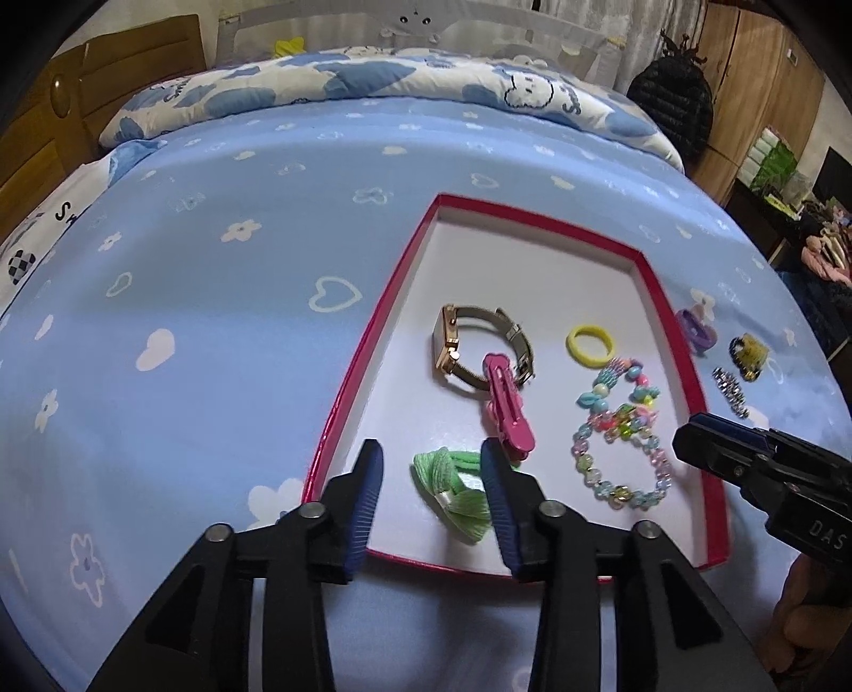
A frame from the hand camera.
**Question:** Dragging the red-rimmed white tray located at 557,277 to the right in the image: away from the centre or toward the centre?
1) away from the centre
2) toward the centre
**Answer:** 1

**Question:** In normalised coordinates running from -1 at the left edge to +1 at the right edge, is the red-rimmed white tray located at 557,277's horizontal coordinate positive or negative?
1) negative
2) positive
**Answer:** 2

